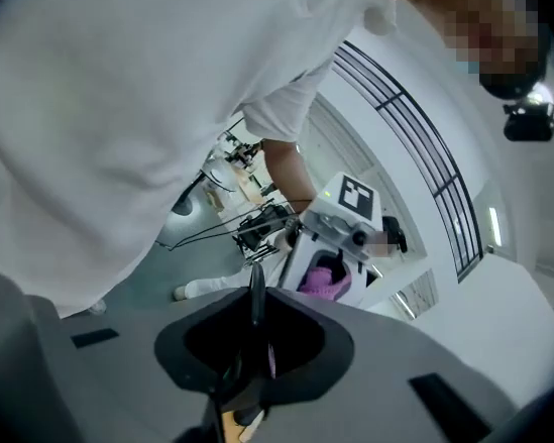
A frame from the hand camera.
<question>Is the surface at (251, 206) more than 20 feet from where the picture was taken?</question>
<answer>no</answer>
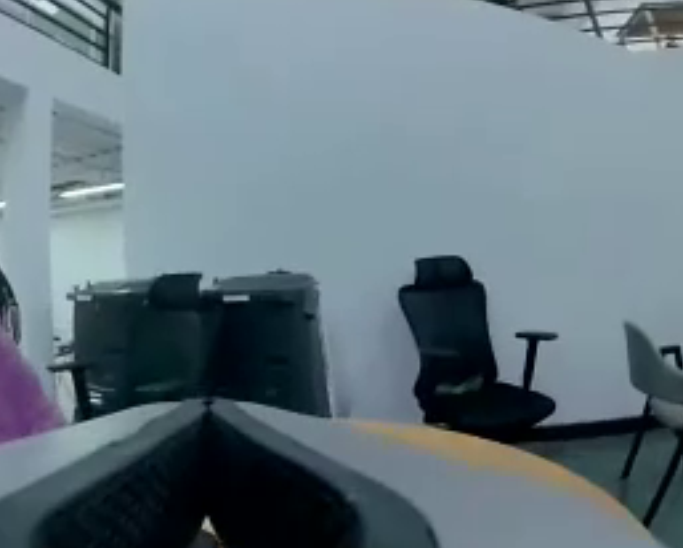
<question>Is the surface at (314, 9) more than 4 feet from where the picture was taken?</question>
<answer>yes</answer>
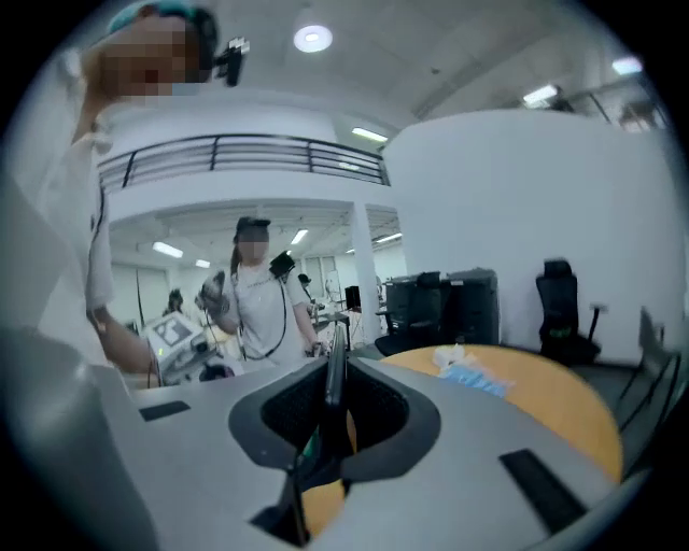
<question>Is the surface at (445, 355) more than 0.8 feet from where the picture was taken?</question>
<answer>yes</answer>
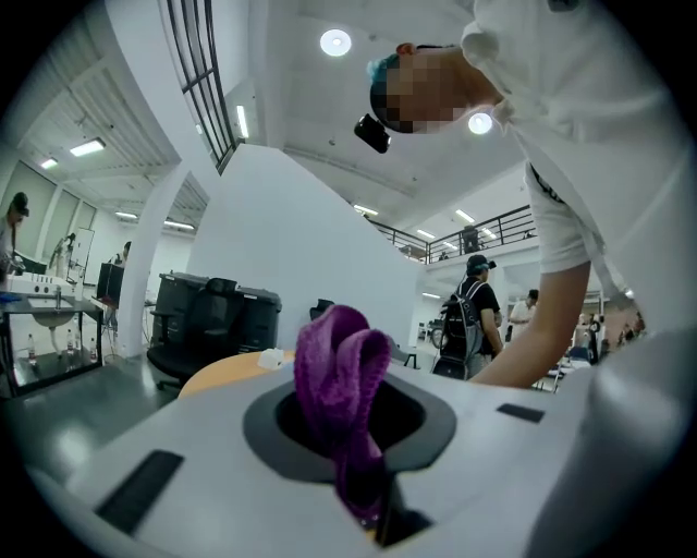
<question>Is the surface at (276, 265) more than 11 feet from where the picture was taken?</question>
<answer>no</answer>
